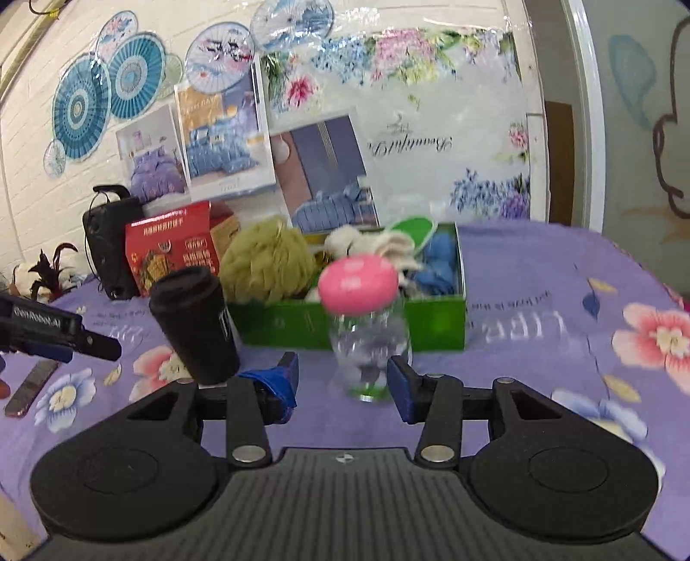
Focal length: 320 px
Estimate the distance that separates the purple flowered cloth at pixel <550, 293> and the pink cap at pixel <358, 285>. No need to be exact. Around 11 inches, point to point.
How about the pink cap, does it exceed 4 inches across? nope
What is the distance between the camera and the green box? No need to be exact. About 14 inches from the camera.
